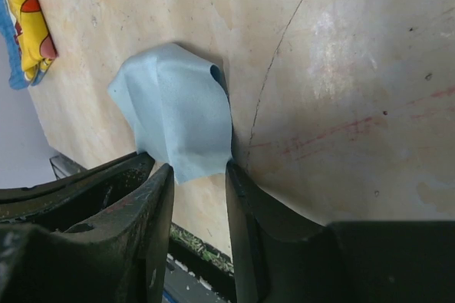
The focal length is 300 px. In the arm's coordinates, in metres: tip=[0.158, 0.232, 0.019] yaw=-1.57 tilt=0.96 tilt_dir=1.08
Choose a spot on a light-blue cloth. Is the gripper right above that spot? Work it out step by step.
Light-blue cloth: at (171, 98)
Where the gripper would land: (206, 166)
Error right in the picture ≈ -0.021 m
Error up in the picture ≈ 0.031 m
Picture right, in the arm's axes = (cos(yaw), sin(yaw)) = (cos(-1.57), sin(-1.57)) = (0.001, -1.000)
Picture up, in the arm's axes = (-sin(yaw), cos(yaw)) = (1.000, 0.001)
Move = error right × picture right + error up × picture up = -0.021 × (0.001, -1.000) + 0.031 × (1.000, 0.001) = (0.031, 0.021) m
New position = tip + move = (0.158, 0.232) + (0.031, 0.021) = (0.189, 0.253) m
Length of the move = √(0.031² + 0.021²) = 0.037 m
Lined up (within 0.02 m)? 0.037 ≥ 0.02, so no
